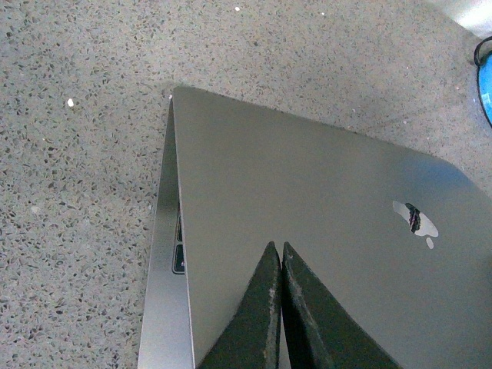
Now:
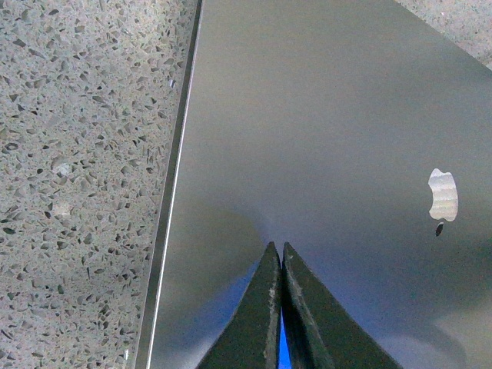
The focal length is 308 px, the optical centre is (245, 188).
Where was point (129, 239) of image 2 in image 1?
[128, 310]
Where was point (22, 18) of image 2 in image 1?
[64, 190]
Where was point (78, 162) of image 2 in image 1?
[96, 266]
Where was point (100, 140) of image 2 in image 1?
[108, 251]
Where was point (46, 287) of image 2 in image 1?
[81, 344]
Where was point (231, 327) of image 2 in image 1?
on the gripper
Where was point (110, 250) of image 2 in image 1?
[117, 318]
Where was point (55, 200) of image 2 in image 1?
[84, 291]
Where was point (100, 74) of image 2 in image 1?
[107, 211]
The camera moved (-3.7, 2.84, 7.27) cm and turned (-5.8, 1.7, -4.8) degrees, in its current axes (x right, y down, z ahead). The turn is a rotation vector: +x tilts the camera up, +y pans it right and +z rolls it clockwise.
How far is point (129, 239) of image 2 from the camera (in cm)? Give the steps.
In image 1: (128, 310)
Lens distortion: small
With the camera's turn undone = (128, 310) rotated by (5.8, -1.7, 4.8) degrees = (113, 266)
Shift in y = 266 - 239 = 27 px
Pixels from centre = 266 - 188 = 78 px
Depth = (focal length * move down - pixels from centre * move ahead) / shift = (308 * 2.84 - 78 * 7.27) / 27 = (874.72 - 567.06) / 27 = 307.66 / 27 = 11.4 cm
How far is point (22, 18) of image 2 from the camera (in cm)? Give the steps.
In image 1: (64, 190)
Lens distortion: small
With the camera's turn undone = (64, 190) rotated by (5.8, -1.7, 4.8) degrees = (52, 143)
Shift in y = 143 - 18 = 125 px
Pixels from centre = 143 - 188 = -45 px
Depth = (focal length * move down - pixels from centre * move ahead) / shift = (308 * 2.84 - (-45) * 7.27) / 125 = (874.72 - (-327.15)) / 125 = 1201.87 / 125 = 9.6 cm
